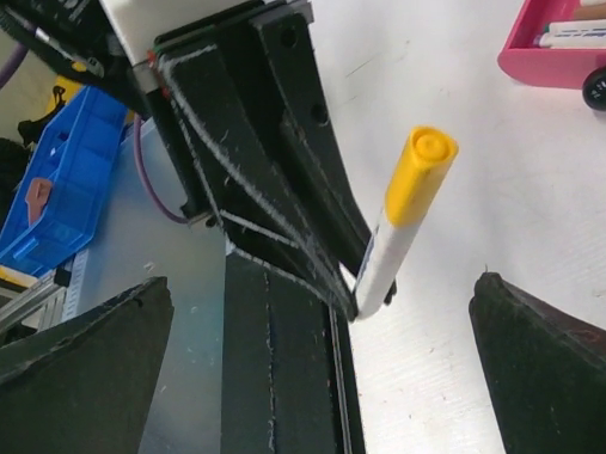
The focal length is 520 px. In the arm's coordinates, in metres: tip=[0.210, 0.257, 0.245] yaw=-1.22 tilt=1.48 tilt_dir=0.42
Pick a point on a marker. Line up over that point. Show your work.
Marker: at (402, 226)
Going straight down, the gripper lands at: (567, 424)
Error right in the picture ≈ 0.025 m (measured in the arm's xy plane; from this camera angle, the point appears left of the landing spot)
Error up in the picture ≈ 0.013 m
Picture right, in the arm's axes = (cos(yaw), sin(yaw)) = (cos(-1.22), sin(-1.22)) = (0.344, -0.939)
Picture up, in the arm's axes = (-sin(yaw), cos(yaw)) = (0.939, 0.344)
Move = error right * picture right + error up * picture up = 0.025 * (0.344, -0.939) + 0.013 * (0.939, 0.344) = (0.021, -0.019) m
Goal = tip + move = (0.210, 0.257) + (0.021, -0.019) = (0.231, 0.238) m
Length of the move = sqrt(0.021^2 + (-0.019)^2) = 0.028 m
Lined up to begin with (within 0.02 m)? 0.028 >= 0.02, so no
